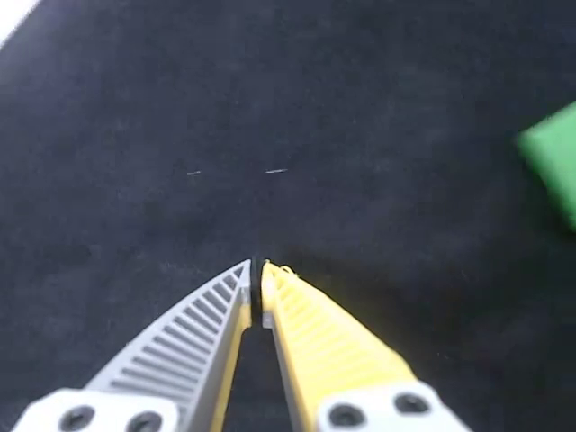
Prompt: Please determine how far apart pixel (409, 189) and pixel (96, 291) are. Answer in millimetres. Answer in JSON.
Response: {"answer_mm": 108}

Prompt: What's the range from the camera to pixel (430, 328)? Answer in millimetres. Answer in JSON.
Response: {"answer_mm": 134}

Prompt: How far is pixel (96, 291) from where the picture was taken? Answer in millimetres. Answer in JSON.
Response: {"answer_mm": 136}

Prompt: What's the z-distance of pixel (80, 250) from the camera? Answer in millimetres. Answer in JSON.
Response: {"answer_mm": 136}

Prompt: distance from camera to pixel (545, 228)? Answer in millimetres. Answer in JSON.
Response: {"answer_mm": 133}

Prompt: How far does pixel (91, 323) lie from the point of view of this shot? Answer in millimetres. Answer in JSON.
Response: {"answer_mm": 136}

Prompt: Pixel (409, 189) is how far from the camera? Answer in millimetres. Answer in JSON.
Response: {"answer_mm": 133}

